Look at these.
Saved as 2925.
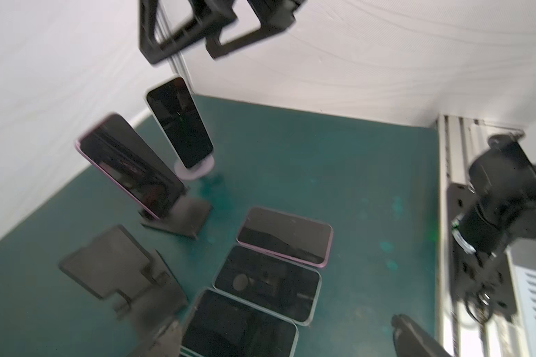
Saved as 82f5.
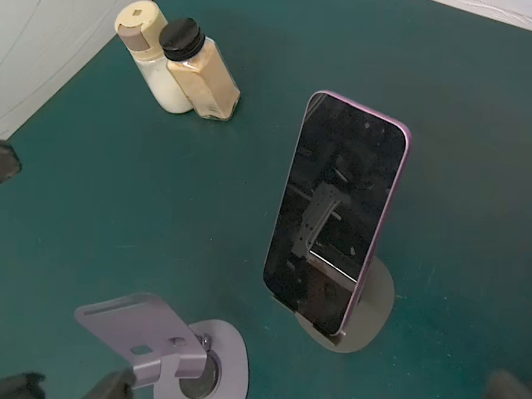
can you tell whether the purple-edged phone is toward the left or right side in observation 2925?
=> left
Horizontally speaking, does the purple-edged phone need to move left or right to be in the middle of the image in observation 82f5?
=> left
